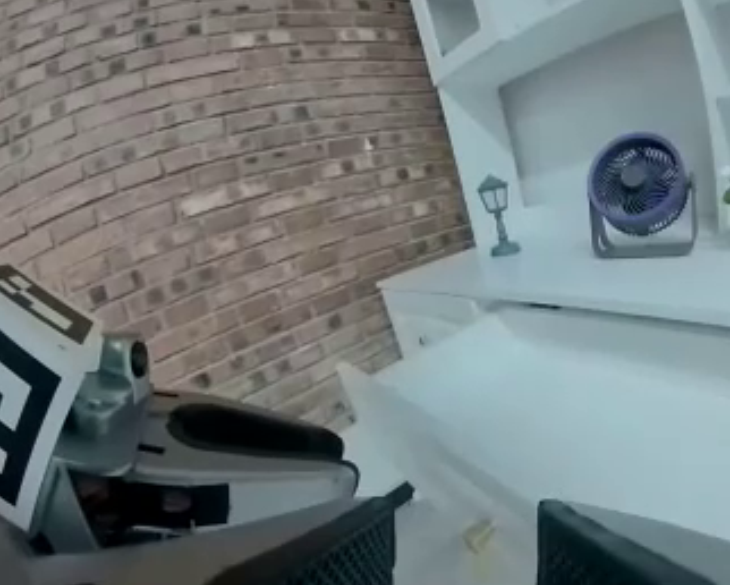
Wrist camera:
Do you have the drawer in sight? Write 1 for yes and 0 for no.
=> 1
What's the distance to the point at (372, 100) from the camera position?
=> 40.5 inches
